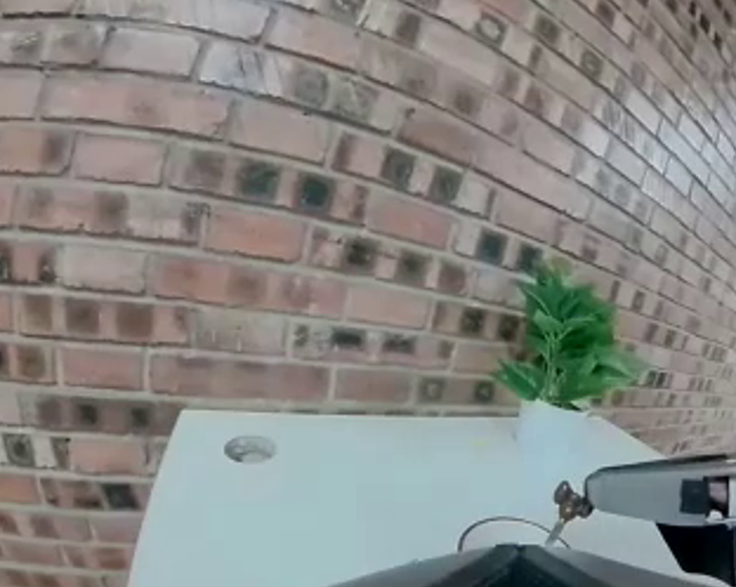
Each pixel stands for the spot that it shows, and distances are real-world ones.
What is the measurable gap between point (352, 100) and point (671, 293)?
78.7 cm

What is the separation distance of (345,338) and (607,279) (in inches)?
19.91

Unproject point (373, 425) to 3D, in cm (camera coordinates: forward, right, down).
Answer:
(50.2, 0.1, 18.7)

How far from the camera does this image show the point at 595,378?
44.4 cm

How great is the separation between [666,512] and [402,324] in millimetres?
423

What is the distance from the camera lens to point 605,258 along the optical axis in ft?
1.928

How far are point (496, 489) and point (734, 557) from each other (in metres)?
0.291

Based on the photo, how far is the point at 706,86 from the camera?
1.873 ft

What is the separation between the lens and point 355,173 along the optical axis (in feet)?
1.555

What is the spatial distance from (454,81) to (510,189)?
0.176 metres

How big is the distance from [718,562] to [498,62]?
636mm

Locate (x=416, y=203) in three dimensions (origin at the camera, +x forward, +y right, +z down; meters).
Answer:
(0.498, 0.061, -0.122)

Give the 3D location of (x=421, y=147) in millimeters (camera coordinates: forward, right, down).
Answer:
(485, 61, -197)

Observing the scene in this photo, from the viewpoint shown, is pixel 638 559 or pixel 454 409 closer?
pixel 638 559

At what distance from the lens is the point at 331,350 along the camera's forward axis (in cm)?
50.6

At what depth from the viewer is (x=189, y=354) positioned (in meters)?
0.465

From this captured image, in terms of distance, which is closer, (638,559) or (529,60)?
(638,559)

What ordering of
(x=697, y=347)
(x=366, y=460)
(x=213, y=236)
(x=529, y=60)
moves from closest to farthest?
1. (x=366, y=460)
2. (x=213, y=236)
3. (x=529, y=60)
4. (x=697, y=347)

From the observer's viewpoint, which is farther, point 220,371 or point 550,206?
point 550,206

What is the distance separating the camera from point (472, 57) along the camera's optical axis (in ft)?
1.553

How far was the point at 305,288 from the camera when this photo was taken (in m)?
0.486

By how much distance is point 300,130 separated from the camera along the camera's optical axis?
1.482 ft

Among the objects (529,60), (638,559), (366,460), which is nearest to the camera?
(638,559)
